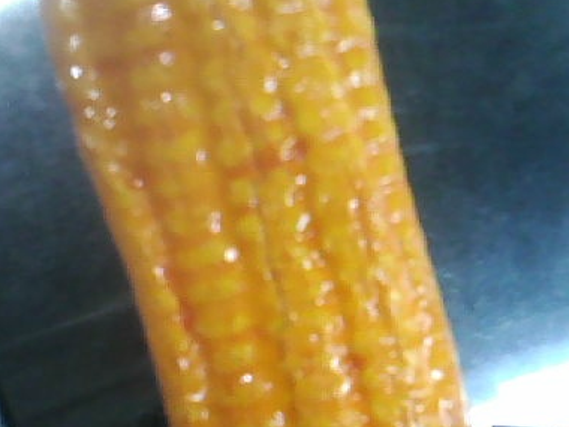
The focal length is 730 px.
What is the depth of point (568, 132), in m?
0.15
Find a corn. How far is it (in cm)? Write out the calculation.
Pixel: (237, 134)
Opposite edges: (152, 351), (435, 278)
Span in pixels = sqrt((435 - 152)**2 + (351 - 278)**2) = 292 px
True span ~ 3.6 cm
Distance = focal length * true span / span in pixels = 730 * 3.6 / 292 = 9.0 cm
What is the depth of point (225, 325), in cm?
8.6
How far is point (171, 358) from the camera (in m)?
0.09
